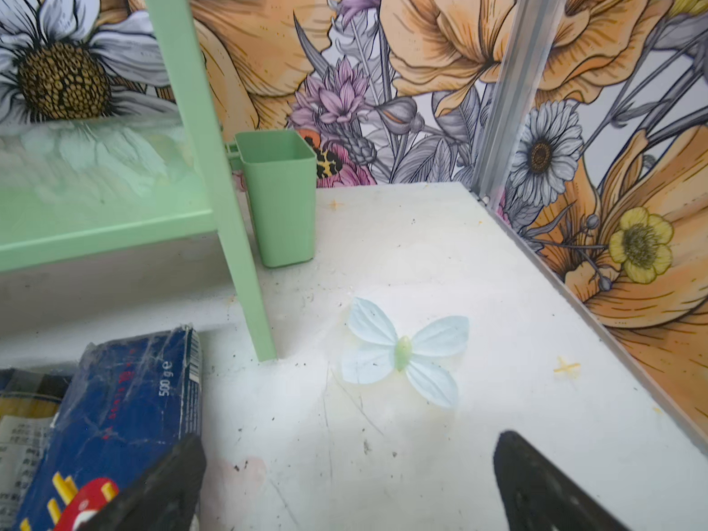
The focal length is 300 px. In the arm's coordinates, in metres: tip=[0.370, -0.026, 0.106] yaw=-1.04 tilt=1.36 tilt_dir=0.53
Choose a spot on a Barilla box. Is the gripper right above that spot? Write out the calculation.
Barilla box: at (128, 411)
Spot straight below the gripper: below the image
Offset right in the image ~ -0.115 m
Offset up in the image ~ 0.042 m
Image right, in the arm's axes = (cos(yaw), sin(yaw)) = (cos(-1.04), sin(-1.04)) = (0.506, -0.862)
Image up, in the arm's axes = (-sin(yaw), cos(yaw)) = (0.862, 0.506)
Move = offset right * image right + offset up * image up = -0.115 * (0.506, -0.862) + 0.042 * (0.862, 0.506) = (-0.022, 0.120) m
Target = tip + move = (0.370, -0.026) + (-0.022, 0.120) = (0.348, 0.094) m
Length of the move = sqrt((-0.022)**2 + 0.120**2) = 0.122 m
Lined up (within 0.02 m)? 0.122 >= 0.02, so no
